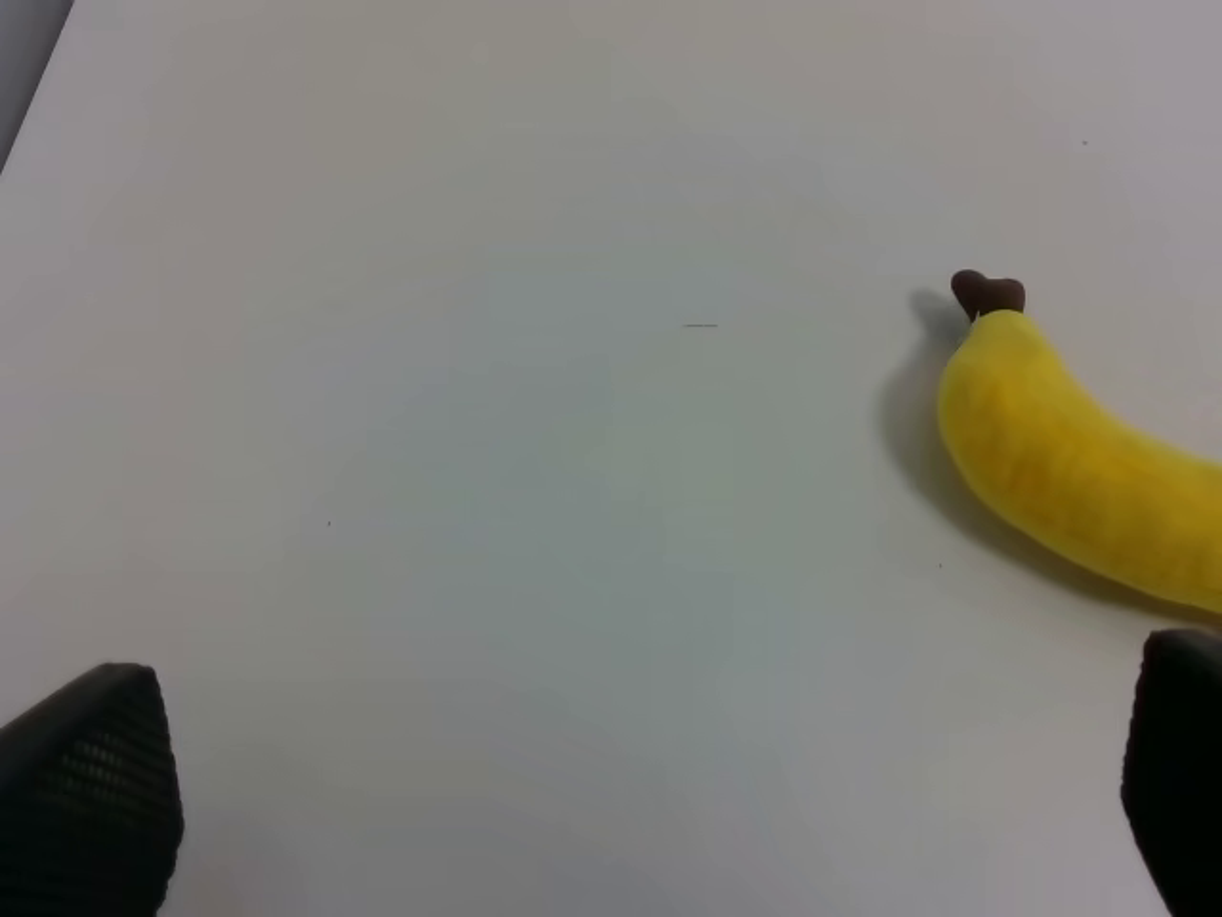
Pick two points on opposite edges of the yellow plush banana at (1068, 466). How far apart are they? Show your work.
Real size ≈ 4.8 cm
Edges: (1014, 527), (1114, 417)
Apparent size = √((1114 − 1014)² + (527 − 417)²) = 149 px
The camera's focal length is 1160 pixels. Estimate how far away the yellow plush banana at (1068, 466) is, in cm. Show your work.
Distance from the camera = focal length × real size / apparent size = 1160 × 4.8 / 149 = 37.4 cm
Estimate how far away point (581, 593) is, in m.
0.39
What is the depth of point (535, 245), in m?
0.47
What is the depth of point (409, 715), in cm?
36.7
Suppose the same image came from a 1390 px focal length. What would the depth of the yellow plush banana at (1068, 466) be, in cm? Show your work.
Distance from the camera = focal length × real size / apparent size = 1390 × 4.8 / 149 = 44.8 cm
